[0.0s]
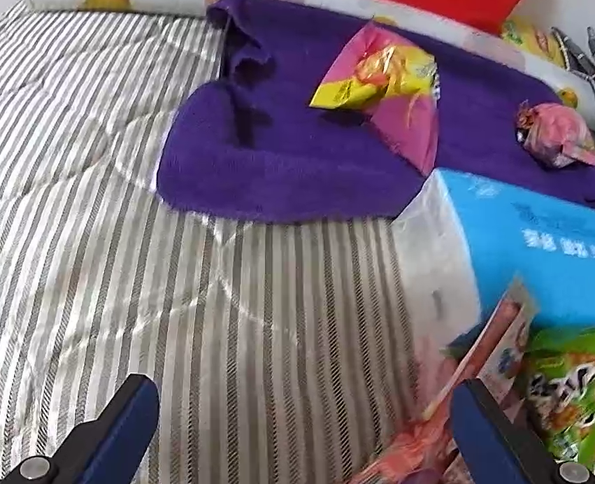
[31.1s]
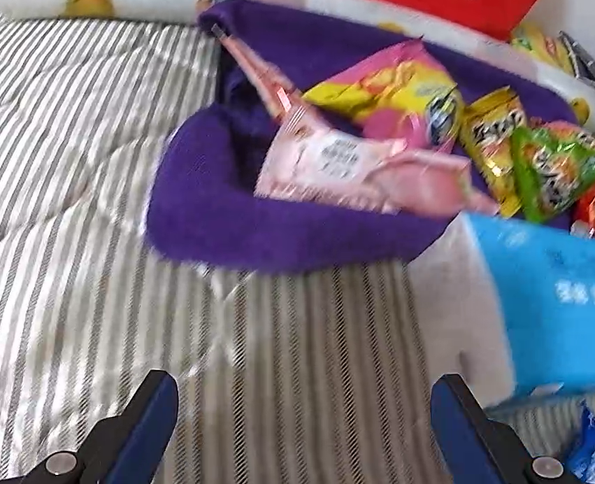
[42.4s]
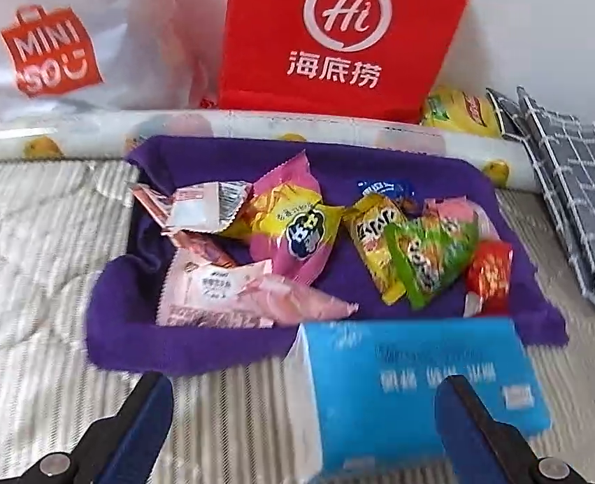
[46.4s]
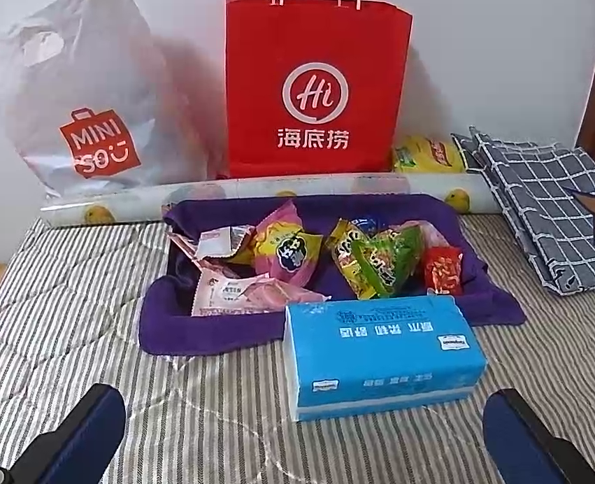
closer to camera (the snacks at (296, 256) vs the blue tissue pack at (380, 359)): the blue tissue pack
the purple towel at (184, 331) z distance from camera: 36.6 cm
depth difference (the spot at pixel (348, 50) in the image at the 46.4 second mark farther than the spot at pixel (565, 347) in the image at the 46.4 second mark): 10.3 cm
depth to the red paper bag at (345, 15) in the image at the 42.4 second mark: 37.4 cm
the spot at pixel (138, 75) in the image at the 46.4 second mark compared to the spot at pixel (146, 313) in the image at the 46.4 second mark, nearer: the spot at pixel (146, 313) in the image at the 46.4 second mark
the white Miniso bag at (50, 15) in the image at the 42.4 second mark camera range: 29.3 cm
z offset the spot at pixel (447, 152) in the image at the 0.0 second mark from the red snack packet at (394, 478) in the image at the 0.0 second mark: 16.8 cm
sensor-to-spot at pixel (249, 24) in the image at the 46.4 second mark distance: 46.9 cm
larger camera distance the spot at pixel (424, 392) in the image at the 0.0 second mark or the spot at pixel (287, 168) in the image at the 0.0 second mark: the spot at pixel (287, 168) in the image at the 0.0 second mark
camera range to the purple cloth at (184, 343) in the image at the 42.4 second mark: 24.7 cm
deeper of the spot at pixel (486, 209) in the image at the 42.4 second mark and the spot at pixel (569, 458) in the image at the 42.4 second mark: the spot at pixel (486, 209) in the image at the 42.4 second mark
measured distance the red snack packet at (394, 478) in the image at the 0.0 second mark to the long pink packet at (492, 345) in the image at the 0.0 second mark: 6.3 cm
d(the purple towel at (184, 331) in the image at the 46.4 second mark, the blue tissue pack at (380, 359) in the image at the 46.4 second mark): 17.2 cm
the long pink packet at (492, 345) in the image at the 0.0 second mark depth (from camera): 14.7 cm
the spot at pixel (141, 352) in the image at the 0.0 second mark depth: 17.5 cm
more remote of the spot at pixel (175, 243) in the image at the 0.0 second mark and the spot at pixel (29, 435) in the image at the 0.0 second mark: the spot at pixel (175, 243) in the image at the 0.0 second mark
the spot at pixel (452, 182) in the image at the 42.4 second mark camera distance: 43.7 cm
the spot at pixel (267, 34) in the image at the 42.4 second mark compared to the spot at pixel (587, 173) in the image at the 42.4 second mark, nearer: the spot at pixel (267, 34) in the image at the 42.4 second mark
